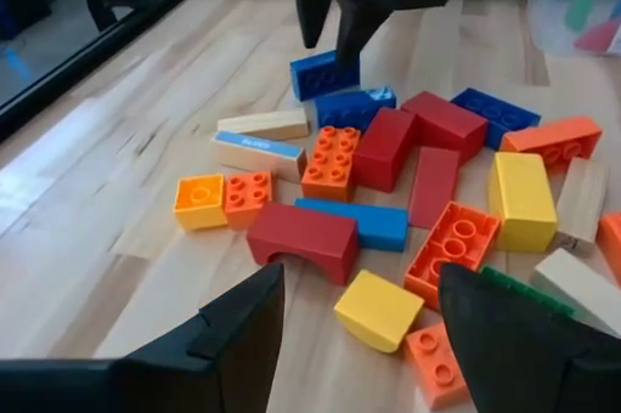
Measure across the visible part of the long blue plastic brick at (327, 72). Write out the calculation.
True span ≈ 6.1 cm
Endpoints: (292, 82), (359, 64)
Span in pixels = √((359 - 292)² + (82 - 64)²) = 69 px
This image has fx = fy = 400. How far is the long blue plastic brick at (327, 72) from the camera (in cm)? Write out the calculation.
Depth = focal length × true span / span in pixels = 400 × 6.1 / 69 = 35.4 cm
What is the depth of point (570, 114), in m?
0.331
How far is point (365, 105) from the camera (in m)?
0.313
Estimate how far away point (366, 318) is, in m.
0.199
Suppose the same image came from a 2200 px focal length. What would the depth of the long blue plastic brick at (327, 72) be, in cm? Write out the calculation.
Depth = focal length × true span / span in pixels = 2200 × 6.1 / 69 = 194.5 cm
